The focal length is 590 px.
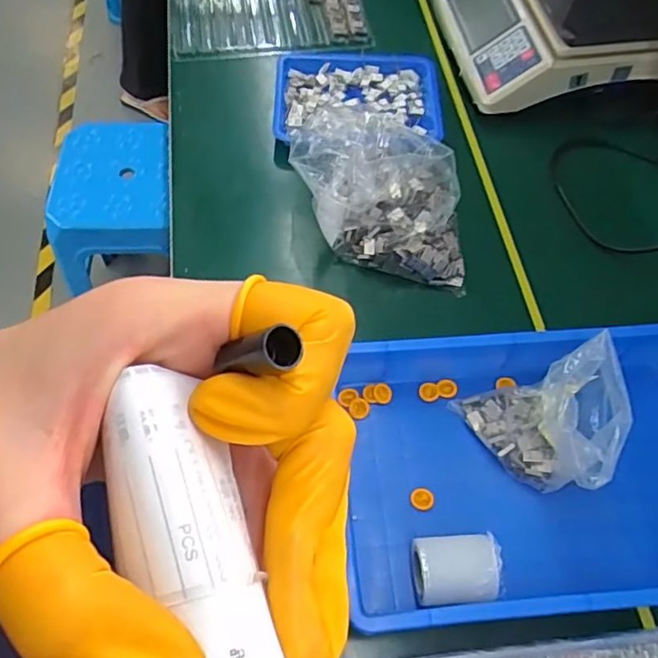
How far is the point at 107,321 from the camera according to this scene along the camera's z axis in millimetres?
125

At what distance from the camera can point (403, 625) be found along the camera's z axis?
0.441 m

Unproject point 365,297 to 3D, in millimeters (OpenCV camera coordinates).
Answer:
(42, -36, 691)

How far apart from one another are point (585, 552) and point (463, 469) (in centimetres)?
12.2

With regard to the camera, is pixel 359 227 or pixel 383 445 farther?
pixel 359 227

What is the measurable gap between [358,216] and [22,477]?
585 millimetres

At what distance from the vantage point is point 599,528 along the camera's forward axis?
0.528 meters

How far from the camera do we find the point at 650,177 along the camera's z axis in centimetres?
74.2

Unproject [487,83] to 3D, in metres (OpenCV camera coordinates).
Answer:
(0.206, -0.319, 0.784)

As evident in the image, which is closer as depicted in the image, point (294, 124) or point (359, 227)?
point (359, 227)

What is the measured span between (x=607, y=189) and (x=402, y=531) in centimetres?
51.8

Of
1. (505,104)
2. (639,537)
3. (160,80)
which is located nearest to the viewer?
(639,537)

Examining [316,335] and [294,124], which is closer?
[316,335]

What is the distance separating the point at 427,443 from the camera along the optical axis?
570 mm

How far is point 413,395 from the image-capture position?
598 mm

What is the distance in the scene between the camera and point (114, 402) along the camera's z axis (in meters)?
0.120

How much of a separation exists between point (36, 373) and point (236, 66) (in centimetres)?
85.4

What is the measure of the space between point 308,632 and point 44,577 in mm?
51

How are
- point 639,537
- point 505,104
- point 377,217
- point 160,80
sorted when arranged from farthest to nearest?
point 160,80, point 505,104, point 377,217, point 639,537

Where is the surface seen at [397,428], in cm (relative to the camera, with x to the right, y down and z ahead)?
(6.7, 9.7, 58.1)

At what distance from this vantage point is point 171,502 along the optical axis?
115 mm

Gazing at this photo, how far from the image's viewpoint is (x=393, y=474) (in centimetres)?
55.4

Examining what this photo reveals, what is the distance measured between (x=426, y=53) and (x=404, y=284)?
1.207ft
